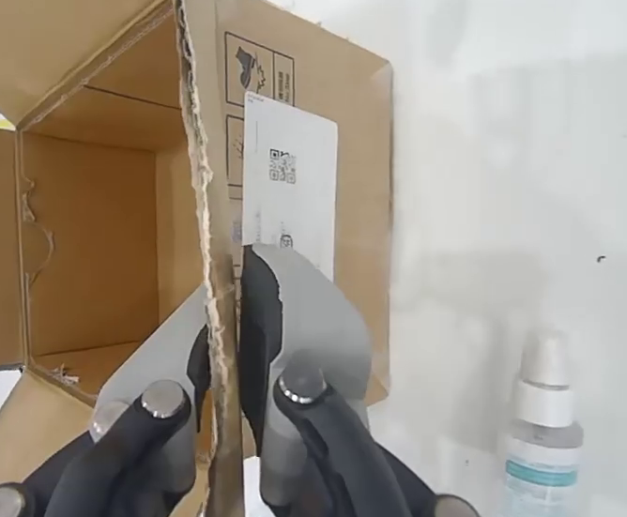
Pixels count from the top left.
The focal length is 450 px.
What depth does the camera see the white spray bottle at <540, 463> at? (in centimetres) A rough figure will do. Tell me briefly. I'd estimate 24 cm.
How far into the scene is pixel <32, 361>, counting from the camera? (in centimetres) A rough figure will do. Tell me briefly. 41 cm, roughly.
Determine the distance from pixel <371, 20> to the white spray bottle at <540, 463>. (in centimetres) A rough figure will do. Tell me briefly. That's roughly 30 cm.
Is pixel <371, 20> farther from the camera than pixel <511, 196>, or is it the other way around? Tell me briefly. That would be pixel <371, 20>.
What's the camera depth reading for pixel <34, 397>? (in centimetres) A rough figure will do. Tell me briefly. Roughly 37 cm.
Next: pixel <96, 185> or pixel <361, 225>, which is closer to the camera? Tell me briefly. Pixel <361, 225> is nearer the lens.
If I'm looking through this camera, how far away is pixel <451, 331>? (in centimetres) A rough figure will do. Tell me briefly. Estimated at 30 cm.
